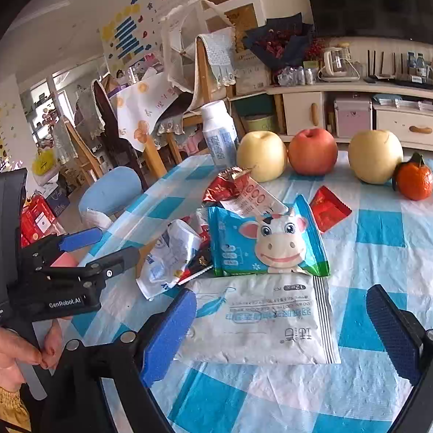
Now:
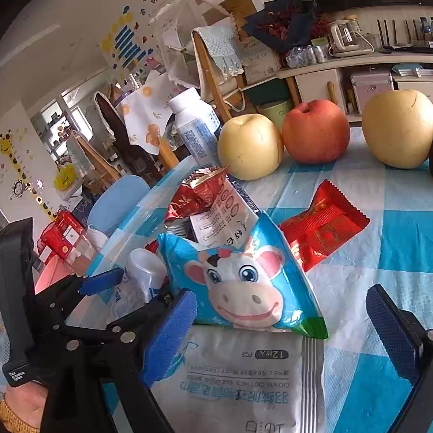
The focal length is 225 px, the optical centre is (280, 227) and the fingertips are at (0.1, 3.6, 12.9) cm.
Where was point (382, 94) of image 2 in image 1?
[364, 132]
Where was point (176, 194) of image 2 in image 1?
[213, 183]
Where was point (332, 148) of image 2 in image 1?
[324, 165]
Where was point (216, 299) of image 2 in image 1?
[261, 249]
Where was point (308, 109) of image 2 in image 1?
[311, 134]
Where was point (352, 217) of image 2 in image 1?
[341, 209]
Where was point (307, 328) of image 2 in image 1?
[317, 269]
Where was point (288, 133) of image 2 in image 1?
[294, 150]
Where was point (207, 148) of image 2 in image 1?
[226, 152]
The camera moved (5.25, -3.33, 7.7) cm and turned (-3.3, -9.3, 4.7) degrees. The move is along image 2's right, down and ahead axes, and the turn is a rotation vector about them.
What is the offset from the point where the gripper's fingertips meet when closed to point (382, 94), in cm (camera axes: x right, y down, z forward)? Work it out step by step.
In image 1: (364, 132)
Lens distortion: too large to triangulate
Estimated depth ≈ 16.4 cm
Right of the camera ≈ 9.4 cm
Down from the camera ≈ -12.2 cm
Offset = (right, down, depth) - fingertips = (9.4, -12.2, 16.4) - (0.1, 3.6, 12.9) = (9.3, -15.8, 3.5) cm
If I closed now, would that point be between the fingertips? no
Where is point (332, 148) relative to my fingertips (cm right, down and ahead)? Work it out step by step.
In image 1: (324, 165)
Lens distortion: small
Corrected for the turn = (324, 165) rotated by (3.3, 9.3, -4.7) degrees = (358, 142)
Disparity in x = 358 - 332 = 26 px
Pixels from centre = 358 - 280 = 78 px
Depth = (focal length · move right - pixels from centre · move ahead) / disparity = (225 · 5.25 - 78 · 7.7) / 26 = (1181.25 - 600.6) / 26 = 580.65 / 26 = 22.3 cm
Right of the camera ≈ 5.4 cm
Down from the camera ≈ -8.3 cm
Offset = (right, down, depth) - fingertips = (5.4, -8.3, 22.3) - (0.1, 3.6, 12.9) = (5.3, -11.9, 9.4) cm
If I closed now, would that point be between the fingertips? no
